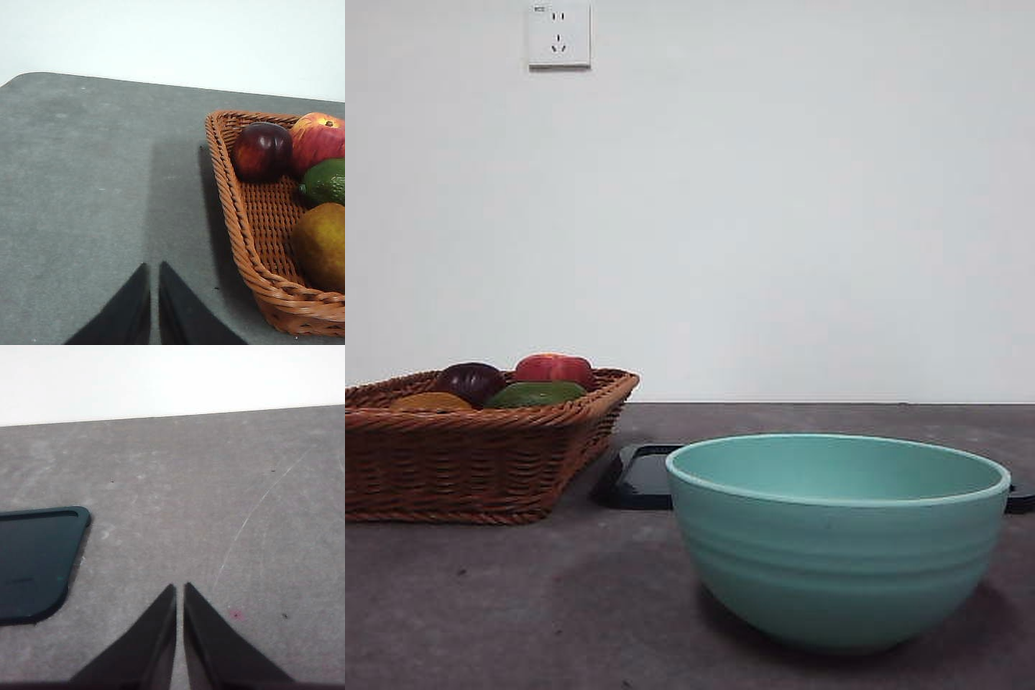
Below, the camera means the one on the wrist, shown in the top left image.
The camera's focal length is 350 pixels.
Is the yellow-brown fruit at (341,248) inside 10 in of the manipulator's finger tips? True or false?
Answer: true
